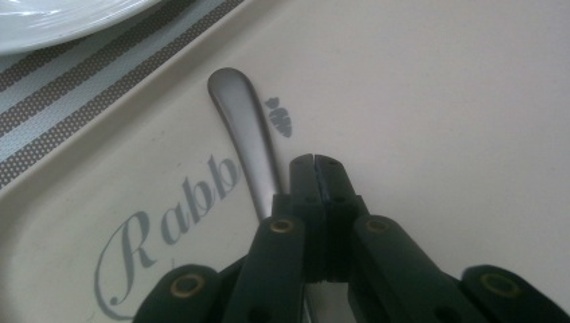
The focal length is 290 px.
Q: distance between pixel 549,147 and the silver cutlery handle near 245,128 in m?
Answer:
around 0.125 metres
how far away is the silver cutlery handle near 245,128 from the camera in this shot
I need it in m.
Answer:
around 0.120 metres
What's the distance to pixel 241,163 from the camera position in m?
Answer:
around 0.118 metres
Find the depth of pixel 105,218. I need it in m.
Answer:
around 0.113 metres
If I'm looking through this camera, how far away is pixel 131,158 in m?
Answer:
around 0.121 metres
